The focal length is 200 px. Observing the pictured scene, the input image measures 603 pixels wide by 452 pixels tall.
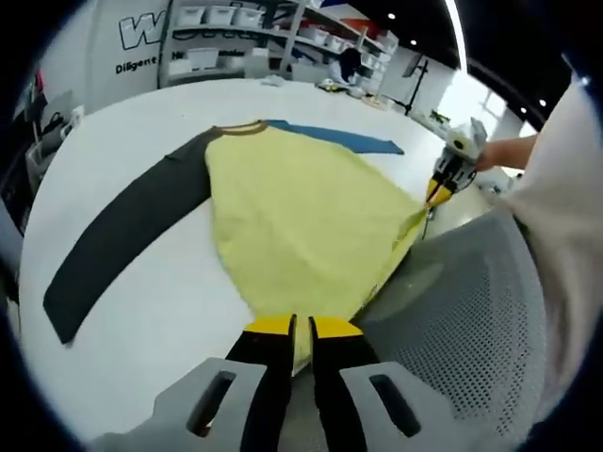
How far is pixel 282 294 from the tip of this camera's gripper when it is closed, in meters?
0.071

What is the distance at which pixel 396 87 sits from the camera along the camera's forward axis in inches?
150.59

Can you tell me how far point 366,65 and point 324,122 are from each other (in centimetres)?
395.4

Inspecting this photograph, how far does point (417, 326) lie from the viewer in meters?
0.143

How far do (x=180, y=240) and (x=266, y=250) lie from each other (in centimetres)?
10.1

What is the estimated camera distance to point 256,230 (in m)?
0.233

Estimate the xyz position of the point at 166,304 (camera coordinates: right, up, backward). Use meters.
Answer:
(-0.132, -0.075, -0.145)

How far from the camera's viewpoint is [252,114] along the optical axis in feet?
1.614

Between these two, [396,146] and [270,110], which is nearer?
[270,110]

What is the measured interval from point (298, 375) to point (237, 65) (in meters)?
2.600

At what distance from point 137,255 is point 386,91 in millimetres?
5669

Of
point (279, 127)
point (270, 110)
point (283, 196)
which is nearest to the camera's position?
point (283, 196)

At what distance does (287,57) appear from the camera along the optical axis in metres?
1.896

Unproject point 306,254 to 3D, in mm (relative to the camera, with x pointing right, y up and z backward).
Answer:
(1, -34, -228)

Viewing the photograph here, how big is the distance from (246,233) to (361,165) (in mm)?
308

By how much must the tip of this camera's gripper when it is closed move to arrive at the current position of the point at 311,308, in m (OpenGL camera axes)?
(0.008, -0.032, -0.063)

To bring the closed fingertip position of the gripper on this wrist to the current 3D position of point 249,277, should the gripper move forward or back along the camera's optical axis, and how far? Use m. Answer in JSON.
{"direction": "forward", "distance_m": 0.068}

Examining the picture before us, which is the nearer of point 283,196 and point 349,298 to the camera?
point 349,298

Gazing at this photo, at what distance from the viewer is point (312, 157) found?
0.384 m

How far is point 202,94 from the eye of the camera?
1.916 feet

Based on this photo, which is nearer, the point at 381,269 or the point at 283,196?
the point at 381,269

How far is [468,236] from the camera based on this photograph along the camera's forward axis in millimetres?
200

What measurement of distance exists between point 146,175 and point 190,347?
0.269 meters

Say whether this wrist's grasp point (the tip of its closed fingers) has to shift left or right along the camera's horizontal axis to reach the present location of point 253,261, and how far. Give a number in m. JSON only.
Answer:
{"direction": "left", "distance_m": 0.052}

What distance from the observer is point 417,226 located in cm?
31.5

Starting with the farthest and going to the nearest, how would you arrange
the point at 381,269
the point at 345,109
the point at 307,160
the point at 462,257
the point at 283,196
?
1. the point at 345,109
2. the point at 307,160
3. the point at 283,196
4. the point at 381,269
5. the point at 462,257

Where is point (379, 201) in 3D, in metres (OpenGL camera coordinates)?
(0.133, 0.044, -0.343)
